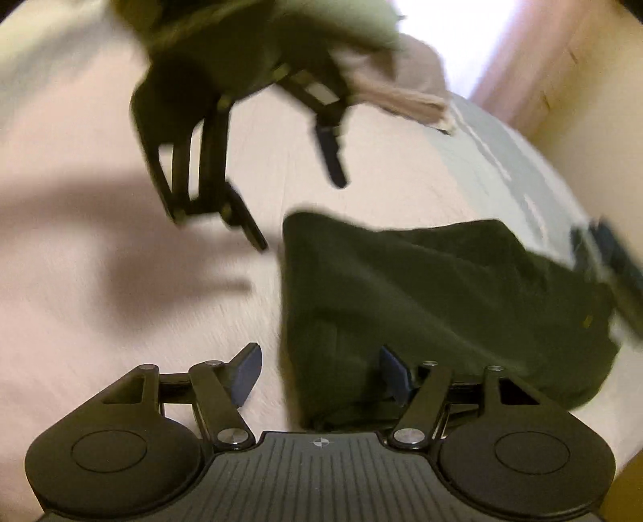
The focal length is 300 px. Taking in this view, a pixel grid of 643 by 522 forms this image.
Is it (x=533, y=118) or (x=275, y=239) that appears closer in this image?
(x=275, y=239)

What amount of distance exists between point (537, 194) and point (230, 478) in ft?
2.458

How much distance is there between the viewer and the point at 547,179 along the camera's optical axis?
0.676 meters

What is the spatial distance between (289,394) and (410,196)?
27.2cm

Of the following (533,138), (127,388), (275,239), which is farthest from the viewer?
(533,138)

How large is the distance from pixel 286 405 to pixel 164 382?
93mm

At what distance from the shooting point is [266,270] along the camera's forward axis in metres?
0.213

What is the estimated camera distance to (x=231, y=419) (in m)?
0.063

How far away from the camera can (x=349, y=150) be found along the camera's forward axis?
36.5 centimetres

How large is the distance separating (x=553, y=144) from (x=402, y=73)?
5.903 ft

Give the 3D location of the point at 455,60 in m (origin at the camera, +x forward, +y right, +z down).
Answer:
(1.314, 0.774, -1.309)

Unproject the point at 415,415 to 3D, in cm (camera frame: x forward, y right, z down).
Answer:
(6.5, 2.2, 3.3)

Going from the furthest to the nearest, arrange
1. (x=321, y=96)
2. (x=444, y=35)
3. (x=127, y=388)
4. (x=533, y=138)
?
1. (x=533, y=138)
2. (x=444, y=35)
3. (x=321, y=96)
4. (x=127, y=388)

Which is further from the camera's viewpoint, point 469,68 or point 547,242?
point 469,68

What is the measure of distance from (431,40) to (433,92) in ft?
3.858

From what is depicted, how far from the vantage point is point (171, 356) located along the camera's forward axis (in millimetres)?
154

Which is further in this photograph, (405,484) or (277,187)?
(277,187)

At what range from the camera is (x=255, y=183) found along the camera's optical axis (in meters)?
0.269

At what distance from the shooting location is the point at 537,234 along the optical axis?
412 millimetres

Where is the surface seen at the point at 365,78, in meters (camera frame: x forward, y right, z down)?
(0.557, 0.087, -0.449)

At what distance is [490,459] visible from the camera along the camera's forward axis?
0.147 ft

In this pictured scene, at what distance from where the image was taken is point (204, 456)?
5.0 cm
